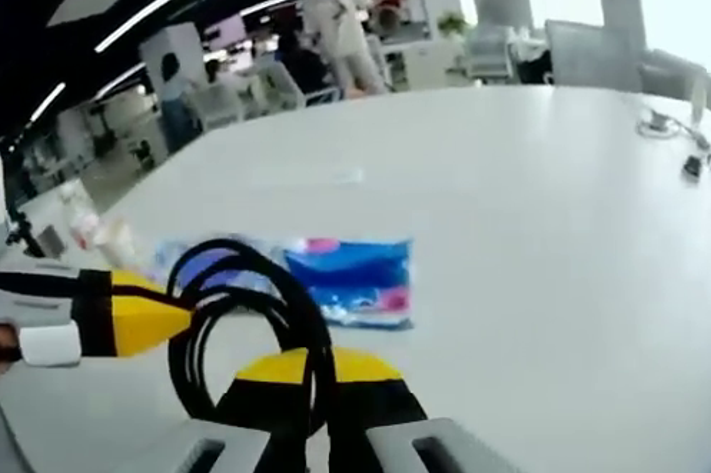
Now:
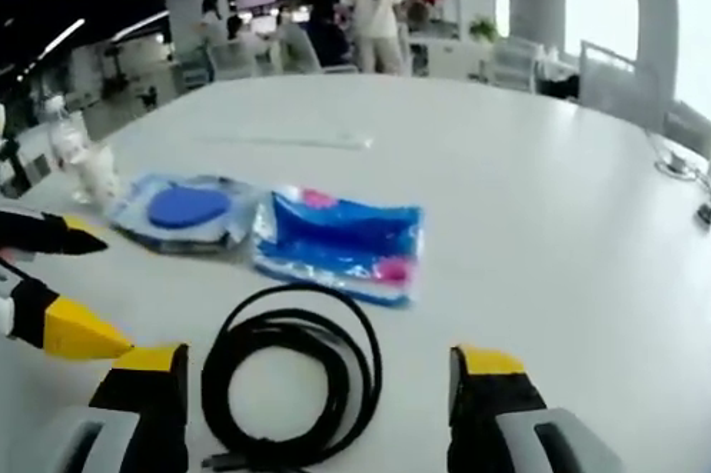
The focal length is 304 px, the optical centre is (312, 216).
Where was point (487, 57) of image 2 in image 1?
[461, 51]
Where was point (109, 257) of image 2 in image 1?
hidden
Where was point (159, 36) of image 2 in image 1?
[140, 88]
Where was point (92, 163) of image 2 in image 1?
[114, 243]
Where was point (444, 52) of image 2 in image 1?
[418, 55]
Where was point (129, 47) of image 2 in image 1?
[113, 103]
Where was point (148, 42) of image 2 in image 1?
[130, 95]
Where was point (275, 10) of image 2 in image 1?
[248, 43]
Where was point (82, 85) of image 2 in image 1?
[73, 147]
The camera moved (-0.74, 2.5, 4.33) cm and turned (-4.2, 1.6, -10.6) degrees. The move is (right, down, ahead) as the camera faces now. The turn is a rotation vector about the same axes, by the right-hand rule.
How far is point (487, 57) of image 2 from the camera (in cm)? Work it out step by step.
Same point in image 1: (461, 51)
Lens distortion: too large to triangulate
Estimated depth ≈ 235.8 cm
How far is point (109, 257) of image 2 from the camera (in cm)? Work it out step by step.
Same point in image 1: hidden, so can't triangulate
Estimated depth ≈ 27.5 cm
